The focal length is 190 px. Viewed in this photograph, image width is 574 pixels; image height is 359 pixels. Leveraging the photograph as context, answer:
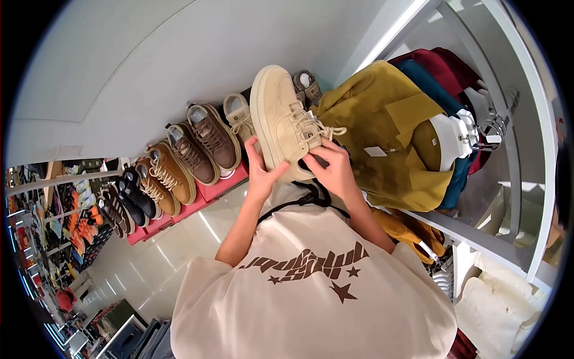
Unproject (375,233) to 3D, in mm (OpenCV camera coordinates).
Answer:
(211, 125, 414)

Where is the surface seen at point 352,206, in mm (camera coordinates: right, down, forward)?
(139, 52, 399)

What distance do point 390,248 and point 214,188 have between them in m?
0.620

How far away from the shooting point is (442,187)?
33.4 centimetres

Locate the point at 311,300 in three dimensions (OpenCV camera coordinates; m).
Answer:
(0.027, 0.153, 0.204)

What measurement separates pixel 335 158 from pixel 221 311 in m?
0.334

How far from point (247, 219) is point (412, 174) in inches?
16.48

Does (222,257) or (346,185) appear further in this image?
(222,257)

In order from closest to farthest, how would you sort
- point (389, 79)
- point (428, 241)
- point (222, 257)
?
point (389, 79) → point (222, 257) → point (428, 241)

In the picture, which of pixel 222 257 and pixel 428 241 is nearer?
pixel 222 257

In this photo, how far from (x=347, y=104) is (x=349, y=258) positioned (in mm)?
424

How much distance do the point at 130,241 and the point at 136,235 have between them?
0.275 ft

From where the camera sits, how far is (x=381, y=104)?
0.401 meters

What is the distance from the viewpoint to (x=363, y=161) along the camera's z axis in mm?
791

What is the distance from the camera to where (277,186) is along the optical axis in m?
0.595

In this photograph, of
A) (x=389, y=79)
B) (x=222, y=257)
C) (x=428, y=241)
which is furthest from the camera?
(x=428, y=241)

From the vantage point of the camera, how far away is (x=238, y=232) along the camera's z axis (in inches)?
16.65

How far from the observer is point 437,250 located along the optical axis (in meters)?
0.718

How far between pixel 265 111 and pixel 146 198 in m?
0.650

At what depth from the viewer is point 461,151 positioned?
0.775 ft

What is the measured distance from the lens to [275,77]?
1.041 feet

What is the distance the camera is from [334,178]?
0.368 metres
